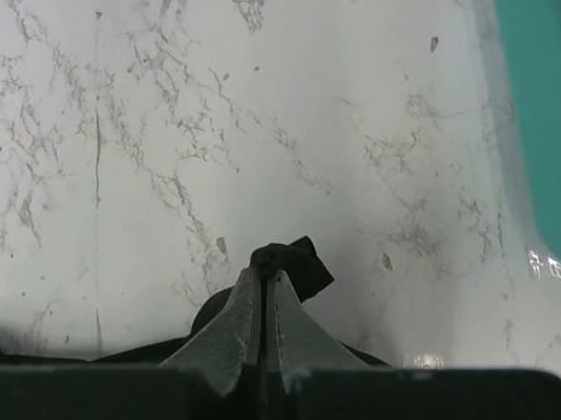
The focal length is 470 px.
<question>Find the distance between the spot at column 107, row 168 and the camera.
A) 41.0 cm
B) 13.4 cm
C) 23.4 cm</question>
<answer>A</answer>
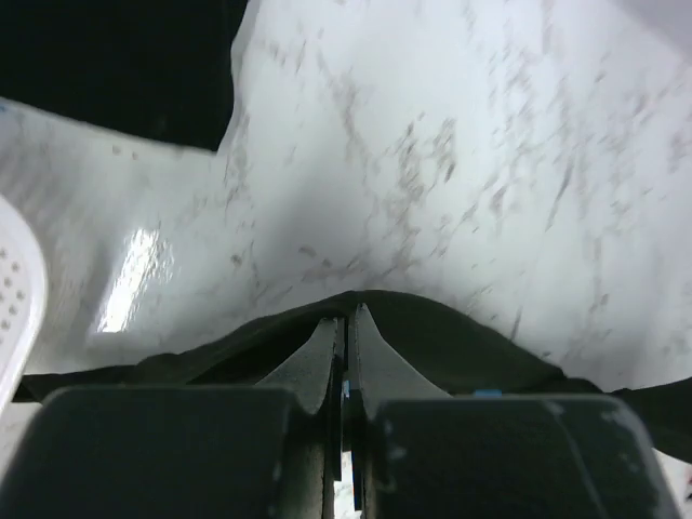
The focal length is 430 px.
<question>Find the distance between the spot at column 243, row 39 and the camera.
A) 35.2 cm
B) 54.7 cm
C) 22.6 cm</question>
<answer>A</answer>
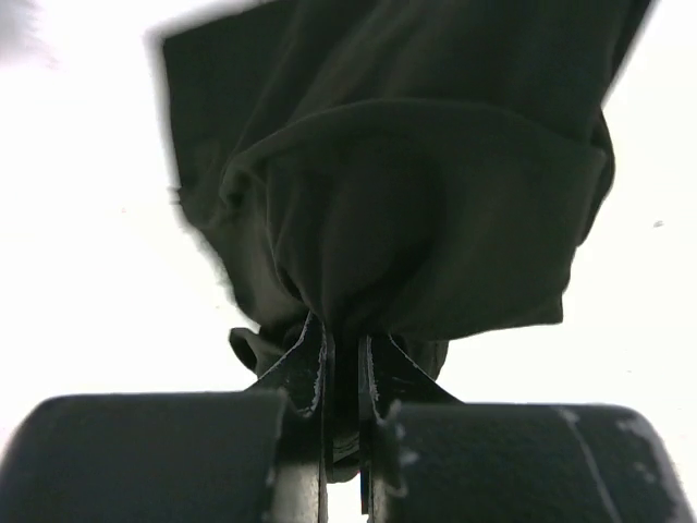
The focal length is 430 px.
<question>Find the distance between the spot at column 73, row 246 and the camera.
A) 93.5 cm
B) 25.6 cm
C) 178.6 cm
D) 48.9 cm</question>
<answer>B</answer>
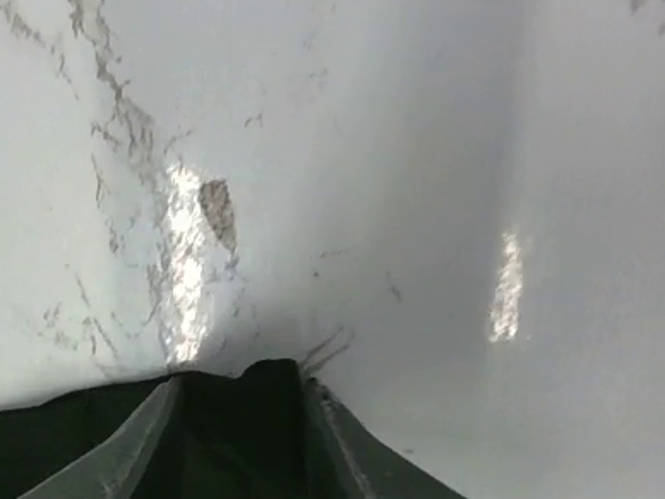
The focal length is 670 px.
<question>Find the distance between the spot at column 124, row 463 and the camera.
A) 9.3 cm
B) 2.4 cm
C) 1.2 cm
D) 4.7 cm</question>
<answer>A</answer>
